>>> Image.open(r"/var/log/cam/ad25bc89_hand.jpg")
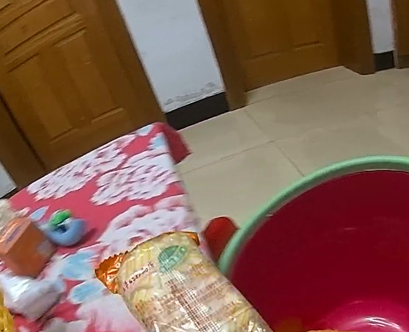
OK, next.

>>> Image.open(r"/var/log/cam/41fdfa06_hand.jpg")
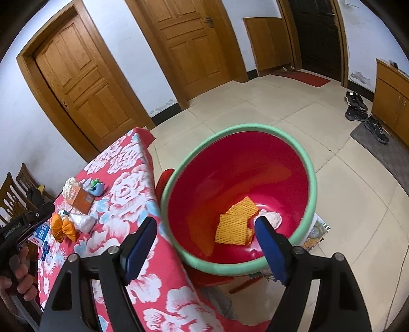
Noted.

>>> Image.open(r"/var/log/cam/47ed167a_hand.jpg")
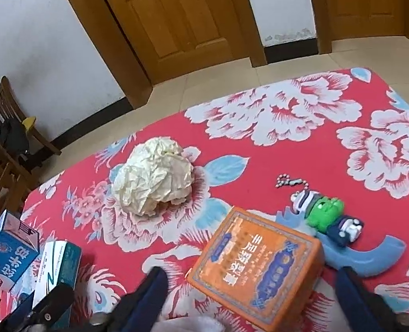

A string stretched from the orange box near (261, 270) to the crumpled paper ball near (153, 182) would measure 10.6 centimetres.
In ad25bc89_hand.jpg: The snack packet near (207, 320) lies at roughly 10.6 centimetres from the camera.
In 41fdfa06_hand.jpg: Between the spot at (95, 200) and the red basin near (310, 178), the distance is 38.8 centimetres.
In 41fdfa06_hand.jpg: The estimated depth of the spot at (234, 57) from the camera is 151.7 centimetres.
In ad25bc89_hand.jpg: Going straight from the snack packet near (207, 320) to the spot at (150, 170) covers 27.5 centimetres.
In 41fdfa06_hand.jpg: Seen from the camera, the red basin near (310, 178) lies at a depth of 16.7 centimetres.
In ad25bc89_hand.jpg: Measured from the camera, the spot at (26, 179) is 184.9 centimetres away.
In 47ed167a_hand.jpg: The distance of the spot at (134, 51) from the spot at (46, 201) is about 170.9 centimetres.
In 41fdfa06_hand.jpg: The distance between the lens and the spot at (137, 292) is 13.2 centimetres.
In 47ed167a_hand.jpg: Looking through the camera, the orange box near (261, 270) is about 9.1 centimetres away.
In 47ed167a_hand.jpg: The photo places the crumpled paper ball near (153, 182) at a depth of 17.3 centimetres.
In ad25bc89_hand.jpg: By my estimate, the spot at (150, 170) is 37.0 centimetres from the camera.
